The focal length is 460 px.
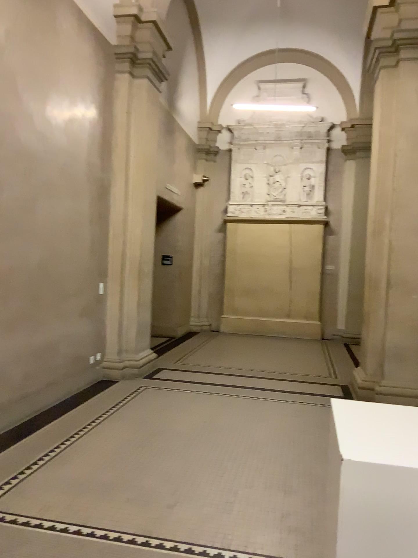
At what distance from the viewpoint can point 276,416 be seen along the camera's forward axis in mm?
4590

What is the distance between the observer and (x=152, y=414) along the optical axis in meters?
4.53

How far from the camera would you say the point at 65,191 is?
492 cm

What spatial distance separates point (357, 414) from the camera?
1.64 m

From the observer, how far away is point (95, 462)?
3422mm

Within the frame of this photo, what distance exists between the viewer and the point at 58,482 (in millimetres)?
3107

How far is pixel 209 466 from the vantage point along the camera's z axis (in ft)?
11.2

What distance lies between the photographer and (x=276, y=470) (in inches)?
133

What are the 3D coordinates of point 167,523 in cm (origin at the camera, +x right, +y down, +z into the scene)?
(-24, 141, 265)

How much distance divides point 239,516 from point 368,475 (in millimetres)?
1753

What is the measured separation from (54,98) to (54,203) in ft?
3.45

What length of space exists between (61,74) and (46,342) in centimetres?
277

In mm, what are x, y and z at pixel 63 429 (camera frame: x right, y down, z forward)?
(-1286, 1330, 4051)

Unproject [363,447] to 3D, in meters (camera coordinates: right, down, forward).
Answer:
(0.45, 0.50, 1.35)

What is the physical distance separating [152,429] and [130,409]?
1.91ft

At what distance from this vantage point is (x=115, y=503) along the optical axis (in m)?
2.85

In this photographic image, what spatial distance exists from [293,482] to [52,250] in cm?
311
